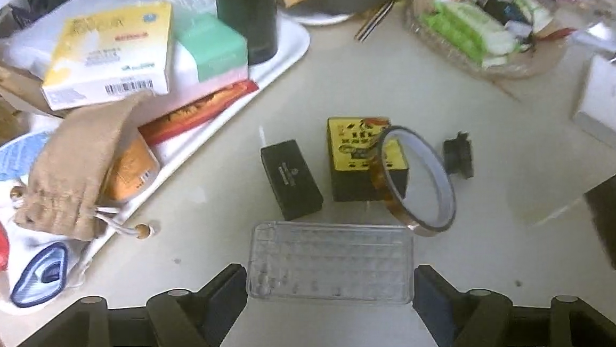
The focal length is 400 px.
<question>how far away is the glossy cream table near <493, 124> from the yellow-and-black box near <361, 159>
[cm] A rough figure will do. Number only.</question>
<answer>18</answer>
<question>Who's farther from the camera here, the yellow-and-black box near <361, 159> or the white tray near <291, 57>?</question>
<answer>white tray</answer>
<question>Does the width of the small matte black box near <291, 176> exceed 2 centimetres? (yes/no)</question>
<answer>Yes.</answer>
<question>Identify whichever of the coarse burlap pouch near <78, 167> and the small matte black box near <291, 176> lies farther from the camera.</question>
<answer>small matte black box</answer>
